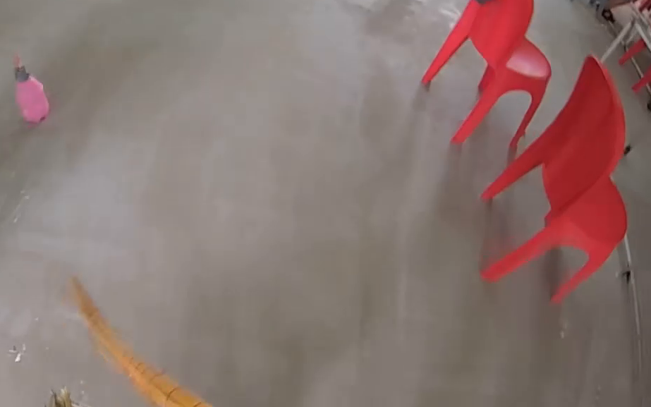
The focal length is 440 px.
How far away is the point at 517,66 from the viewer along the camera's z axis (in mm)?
1545

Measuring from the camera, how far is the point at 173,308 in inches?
46.45

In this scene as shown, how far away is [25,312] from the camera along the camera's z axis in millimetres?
1116

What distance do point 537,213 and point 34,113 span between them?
2.09m

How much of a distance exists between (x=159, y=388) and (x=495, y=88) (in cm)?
162.3

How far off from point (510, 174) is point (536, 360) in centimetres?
69.1

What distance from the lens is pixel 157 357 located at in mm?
1076

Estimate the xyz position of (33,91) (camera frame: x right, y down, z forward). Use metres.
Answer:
(-1.123, -0.511, 1.412)

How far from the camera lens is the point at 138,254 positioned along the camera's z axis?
1256 millimetres

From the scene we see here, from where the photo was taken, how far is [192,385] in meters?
1.08

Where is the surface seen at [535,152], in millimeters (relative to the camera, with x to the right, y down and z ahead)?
(746, -211, 1427)

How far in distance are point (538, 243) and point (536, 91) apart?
2.366 ft

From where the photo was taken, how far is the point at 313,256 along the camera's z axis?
140.9cm

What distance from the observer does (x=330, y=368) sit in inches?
47.91

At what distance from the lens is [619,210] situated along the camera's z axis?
1.23 metres

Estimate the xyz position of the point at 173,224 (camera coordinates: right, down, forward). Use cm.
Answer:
(-48.5, 5.6, 134.1)
